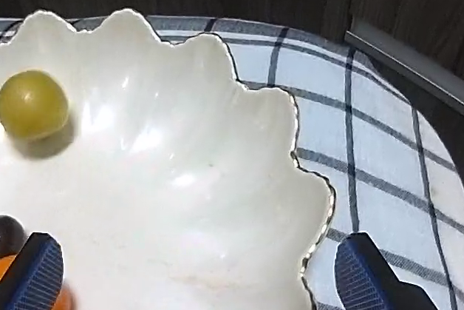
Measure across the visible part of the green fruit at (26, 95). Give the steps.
Actual size ≈ 4.3 cm
Opposite edges: (17, 73), (45, 138)
Apparent size = √((45 − 17)² + (138 − 73)²) = 71 px
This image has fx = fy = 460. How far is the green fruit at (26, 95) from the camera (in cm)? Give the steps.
Depth = focal length × actual size / apparent size = 460 × 4.3 / 71 = 27.9 cm
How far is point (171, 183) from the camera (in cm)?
27.1
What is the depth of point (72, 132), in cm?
29.7
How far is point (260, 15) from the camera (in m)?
0.61
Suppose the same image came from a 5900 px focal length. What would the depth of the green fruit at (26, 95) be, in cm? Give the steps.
Depth = focal length × actual size / apparent size = 5900 × 4.3 / 71 = 357.3 cm
